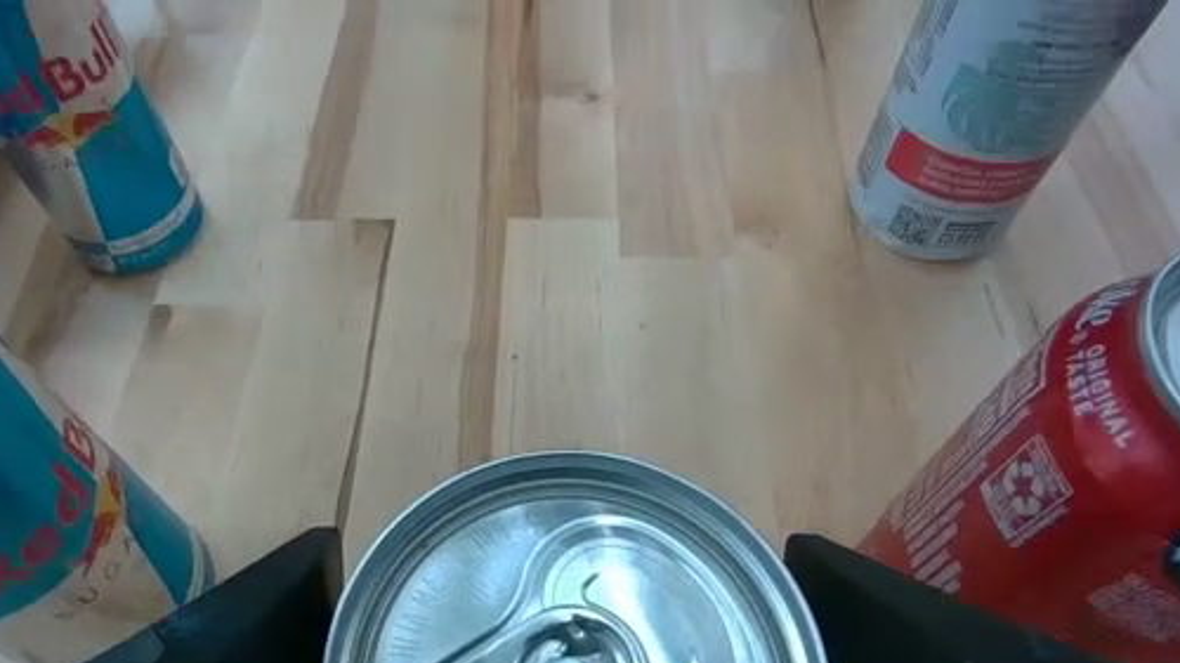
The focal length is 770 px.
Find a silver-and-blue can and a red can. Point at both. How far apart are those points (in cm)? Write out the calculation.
Silver-and-blue can: pixel (29, 55), depth ≈ 21.7 cm
Red can: pixel (1067, 517), depth ≈ 12.0 cm
Difference across the image ≈ 25.6 cm
Depth difference = 21.7 - 12.0 = 9.7 cm
Distance = √(difference across the image² + depth difference²) = √(25.6² + 9.7²) = 27.4 cm
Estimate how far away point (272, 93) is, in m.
0.348
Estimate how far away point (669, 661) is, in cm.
8.3
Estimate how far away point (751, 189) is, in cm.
30.0
